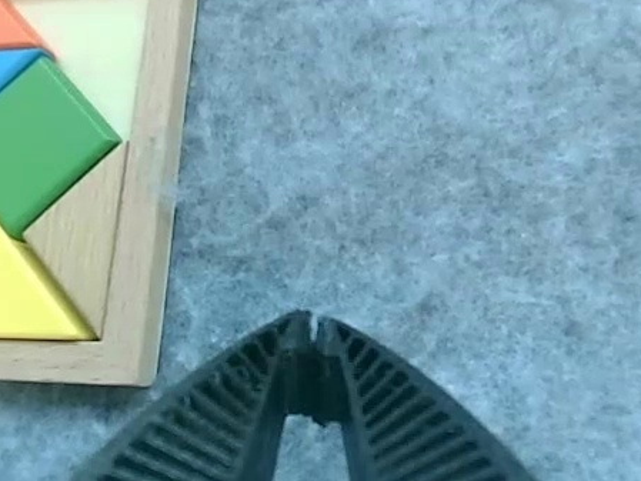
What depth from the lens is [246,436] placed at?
9.6 cm

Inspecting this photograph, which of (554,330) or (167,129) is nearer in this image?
(554,330)

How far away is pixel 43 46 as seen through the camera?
174 mm

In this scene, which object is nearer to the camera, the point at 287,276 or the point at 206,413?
the point at 206,413

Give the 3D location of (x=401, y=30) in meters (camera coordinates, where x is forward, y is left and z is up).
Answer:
(0.159, -0.020, 0.053)

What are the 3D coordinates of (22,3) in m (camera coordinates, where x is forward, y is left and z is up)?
(0.184, 0.084, 0.067)

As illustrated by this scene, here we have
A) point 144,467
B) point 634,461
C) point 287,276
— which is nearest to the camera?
point 144,467

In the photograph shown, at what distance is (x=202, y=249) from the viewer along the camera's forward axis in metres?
0.159

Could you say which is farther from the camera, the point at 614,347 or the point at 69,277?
the point at 69,277

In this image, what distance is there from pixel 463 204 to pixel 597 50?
1.93 inches

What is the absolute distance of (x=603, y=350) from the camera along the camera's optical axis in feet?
0.441

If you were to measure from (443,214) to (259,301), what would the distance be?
1.87 inches

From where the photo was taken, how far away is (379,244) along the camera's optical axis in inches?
5.86

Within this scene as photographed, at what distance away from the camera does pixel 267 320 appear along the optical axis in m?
0.151

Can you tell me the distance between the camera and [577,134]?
0.144 metres

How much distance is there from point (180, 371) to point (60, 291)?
0.112ft

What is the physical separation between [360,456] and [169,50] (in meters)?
0.115

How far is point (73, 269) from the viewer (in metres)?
0.156

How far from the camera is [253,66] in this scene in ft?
0.546

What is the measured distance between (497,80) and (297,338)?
0.079 meters

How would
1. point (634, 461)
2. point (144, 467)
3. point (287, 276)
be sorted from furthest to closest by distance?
1. point (287, 276)
2. point (634, 461)
3. point (144, 467)

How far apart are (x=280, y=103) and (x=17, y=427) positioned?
99 millimetres

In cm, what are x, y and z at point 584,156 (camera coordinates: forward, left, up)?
(14.3, -6.0, 1.9)
